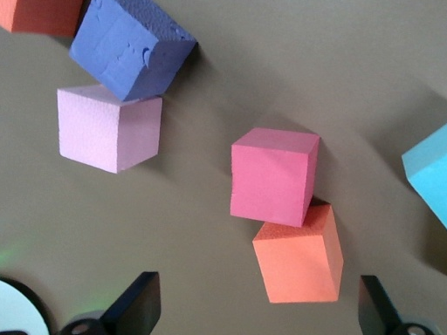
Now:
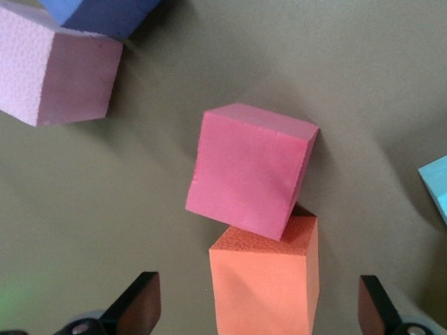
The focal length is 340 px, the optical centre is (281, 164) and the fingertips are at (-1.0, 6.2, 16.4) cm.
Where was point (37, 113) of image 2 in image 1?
[116, 164]
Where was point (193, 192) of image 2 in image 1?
[234, 202]
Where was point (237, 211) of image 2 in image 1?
[267, 211]
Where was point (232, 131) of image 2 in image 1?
[253, 155]
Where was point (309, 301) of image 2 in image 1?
[332, 268]
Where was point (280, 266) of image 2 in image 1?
[305, 245]
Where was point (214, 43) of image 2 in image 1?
[229, 85]
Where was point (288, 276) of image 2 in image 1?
[312, 252]
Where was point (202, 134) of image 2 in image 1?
[233, 161]
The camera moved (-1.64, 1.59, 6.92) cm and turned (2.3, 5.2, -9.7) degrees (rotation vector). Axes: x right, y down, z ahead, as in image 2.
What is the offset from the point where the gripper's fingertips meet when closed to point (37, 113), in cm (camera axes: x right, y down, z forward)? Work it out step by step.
Match in image 1: (116, 164)
Lens distortion: small
Corrected for the turn = (116, 164) rotated by (-2.3, -5.2, 9.7) degrees = (78, 146)
Parallax in x = 78 - 37 = 41 px
Pixels from centre = 78 - 281 = -203 px
Depth = (focal length × move right - pixels from centre × move ahead) / parallax = (340 × (-1.64) - (-203) × 6.92) / 41 = (-557.6 - (-1404.76)) / 41 = 847.16 / 41 = 20.7 cm
Right of the camera ≈ -15.0 cm
Down from the camera ≈ -3.1 cm
From the fingertips = (right, down, depth) - fingertips = (-15.0, -3.1, 20.7) - (-1.0, 6.2, 16.4) = (-14.0, -9.3, 4.3) cm
Would closing now pinch that exact spot? no
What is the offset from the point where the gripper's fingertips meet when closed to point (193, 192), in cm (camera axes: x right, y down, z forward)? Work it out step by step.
Match in image 1: (234, 202)
Lens distortion: small
Corrected for the turn = (234, 202) rotated by (-2.3, -5.2, 9.7) degrees = (195, 205)
Parallax in y = 205 - 192 = 13 px
Pixels from centre = 205 - 164 = 41 px
Depth = (focal length × move down - pixels from centre × move ahead) / parallax = (340 × 1.59 - 41 × 6.92) / 13 = (540.6 - 283.72) / 13 = 256.88 / 13 = 19.8 cm
Right of the camera = (x - centre x) × depth / focal length = (193 - 281) × 19.8 / 340 = -5.1 cm
Down from the camera = (y - centre y) × depth / focal length = (192 - 164) × 19.8 / 340 = 1.6 cm
From the fingertips = (right, down, depth) - fingertips = (-5.1, 1.6, 19.8) - (-1.0, 6.2, 16.4) = (-4.1, -4.6, 3.4) cm
Would closing now pinch that exact spot? no
